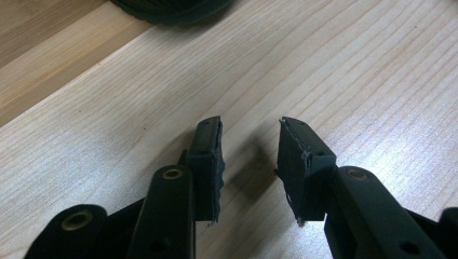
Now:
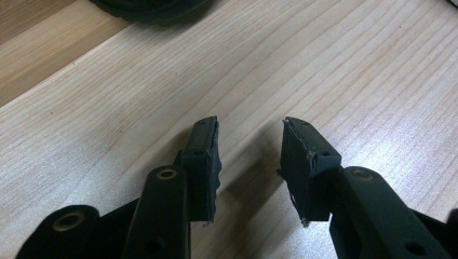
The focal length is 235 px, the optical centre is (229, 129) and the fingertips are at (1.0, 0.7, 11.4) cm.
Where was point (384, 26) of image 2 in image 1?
[399, 26]
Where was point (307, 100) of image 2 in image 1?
[323, 100]
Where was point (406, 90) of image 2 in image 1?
[421, 90]
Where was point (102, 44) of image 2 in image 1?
[126, 45]
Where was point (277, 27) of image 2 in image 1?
[293, 28]
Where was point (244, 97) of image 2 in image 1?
[262, 96]
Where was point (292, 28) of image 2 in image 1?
[308, 29]
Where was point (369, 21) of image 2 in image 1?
[385, 21]
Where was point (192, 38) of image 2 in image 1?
[212, 39]
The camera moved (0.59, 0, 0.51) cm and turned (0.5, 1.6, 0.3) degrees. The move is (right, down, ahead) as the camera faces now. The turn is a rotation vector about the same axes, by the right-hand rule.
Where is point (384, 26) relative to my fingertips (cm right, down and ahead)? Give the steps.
Same point in image 1: (399, 26)
Lens distortion: small
Without the rotation = (399, 26) rotated by (-0.5, -1.6, -0.3) degrees = (388, 30)
Shift in x = 388 − 384 = 4 px, too small to triangulate
Depth by eye ≈ 13.0 cm
Right of the camera ≈ 8.7 cm
Down from the camera ≈ -5.8 cm
From the fingertips = (right, down, depth) − fingertips = (8.7, -5.8, 13.0) − (1.0, 0.7, 11.4) = (7.7, -6.5, 1.6) cm
Would closing now pinch that exact spot? no
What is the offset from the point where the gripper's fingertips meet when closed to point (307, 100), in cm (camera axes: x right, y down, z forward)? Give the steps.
Same point in image 1: (323, 100)
Lens distortion: small
Without the rotation = (323, 100) rotated by (-0.5, -1.6, -0.3) degrees = (315, 102)
Shift in x = 315 − 307 = 8 px, too small to triangulate
Depth by eye ≈ 11.9 cm
Right of the camera = (x − centre x) × depth / focal length = (307 − 229) × 11.9 / 235 = 3.9 cm
Down from the camera = (y − centre y) × depth / focal length = (100 − 129) × 11.9 / 235 = -1.5 cm
From the fingertips = (right, down, depth) − fingertips = (3.9, -1.5, 11.9) − (1.0, 0.7, 11.4) = (2.9, -2.2, 0.5) cm
Would closing now pinch that exact spot? no
